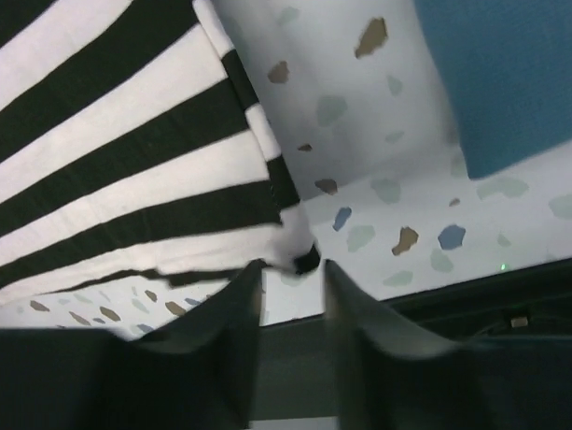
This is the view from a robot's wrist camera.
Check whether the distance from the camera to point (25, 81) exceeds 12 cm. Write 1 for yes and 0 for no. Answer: 1
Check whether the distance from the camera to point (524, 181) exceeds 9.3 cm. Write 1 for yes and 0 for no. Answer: 1
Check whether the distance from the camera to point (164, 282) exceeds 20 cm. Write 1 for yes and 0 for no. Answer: 1
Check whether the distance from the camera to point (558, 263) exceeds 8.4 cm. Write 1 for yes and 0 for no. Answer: 1
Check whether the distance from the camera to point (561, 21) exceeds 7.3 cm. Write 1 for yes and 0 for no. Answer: 1
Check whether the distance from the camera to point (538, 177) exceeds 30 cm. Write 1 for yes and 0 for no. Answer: 0
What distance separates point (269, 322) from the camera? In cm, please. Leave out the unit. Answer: 25.4
